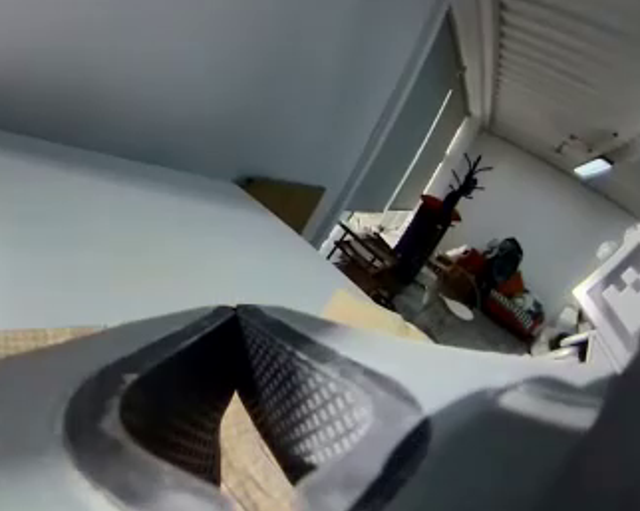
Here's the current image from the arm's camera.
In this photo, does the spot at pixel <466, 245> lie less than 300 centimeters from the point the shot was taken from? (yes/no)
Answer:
No
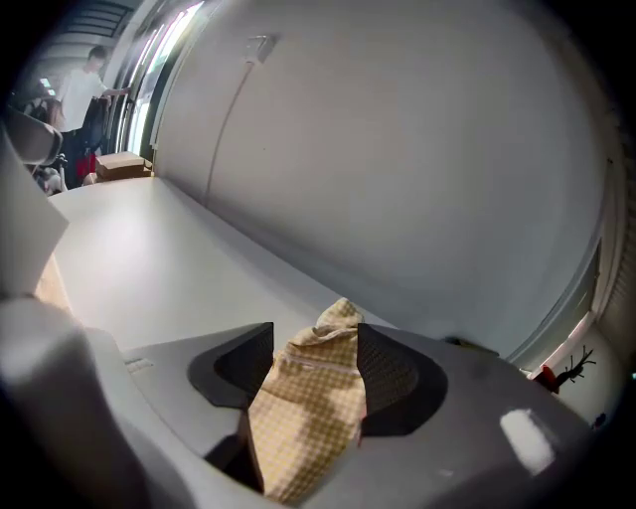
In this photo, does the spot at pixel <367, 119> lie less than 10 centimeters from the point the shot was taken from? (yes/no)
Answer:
No
